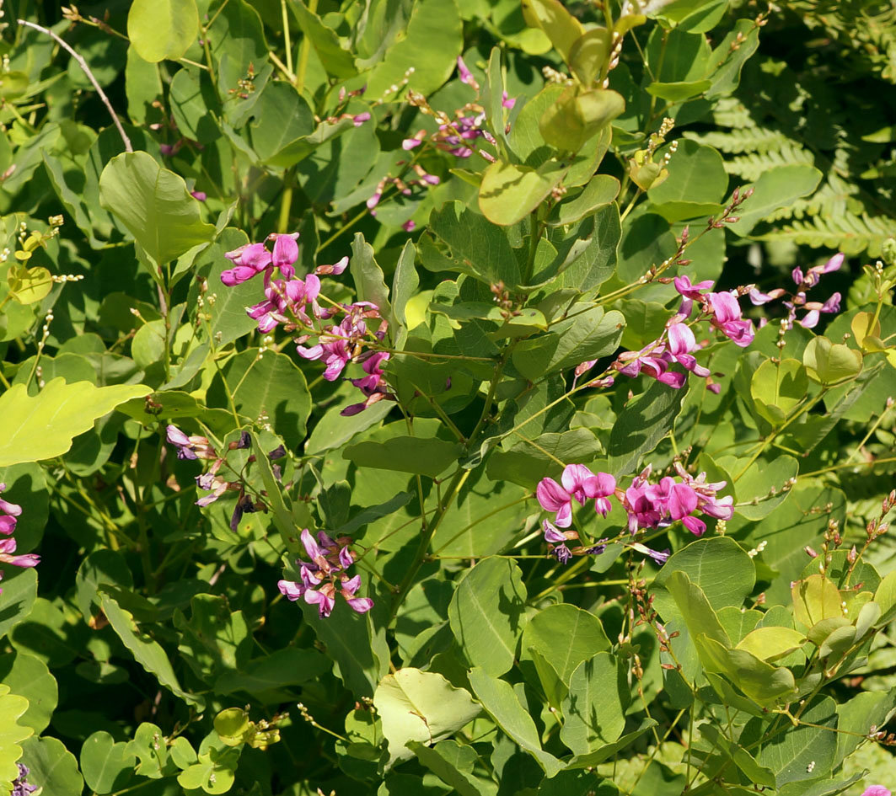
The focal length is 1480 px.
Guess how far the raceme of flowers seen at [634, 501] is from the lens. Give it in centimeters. approx. 36.6 centimeters
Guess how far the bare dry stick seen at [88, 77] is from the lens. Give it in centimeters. approx. 49.2 centimeters
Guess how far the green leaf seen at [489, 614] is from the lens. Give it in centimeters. approx. 39.2 centimeters
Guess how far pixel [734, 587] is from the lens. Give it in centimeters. approx. 38.5 centimeters
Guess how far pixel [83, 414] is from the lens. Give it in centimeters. approx. 35.8 centimeters
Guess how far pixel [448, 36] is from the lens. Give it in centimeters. approx. 48.8 centimeters
